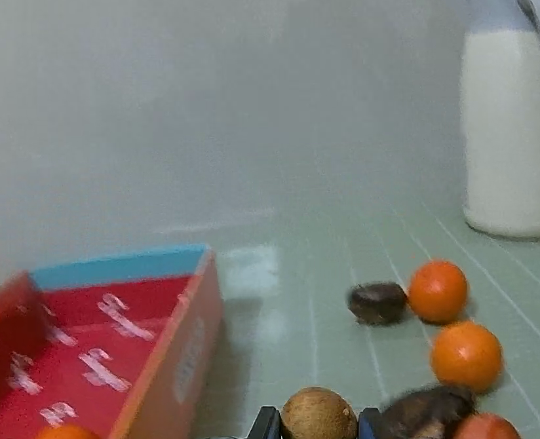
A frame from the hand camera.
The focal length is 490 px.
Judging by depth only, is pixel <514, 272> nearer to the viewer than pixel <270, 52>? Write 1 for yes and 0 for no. 1
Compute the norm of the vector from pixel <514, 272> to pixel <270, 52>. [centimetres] around 35.7 centimeters
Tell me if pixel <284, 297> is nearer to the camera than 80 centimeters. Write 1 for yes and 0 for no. 1
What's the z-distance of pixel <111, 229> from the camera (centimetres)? around 61.2 centimeters
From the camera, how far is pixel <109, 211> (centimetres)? around 60.7 centimeters
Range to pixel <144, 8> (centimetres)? around 54.7 centimeters
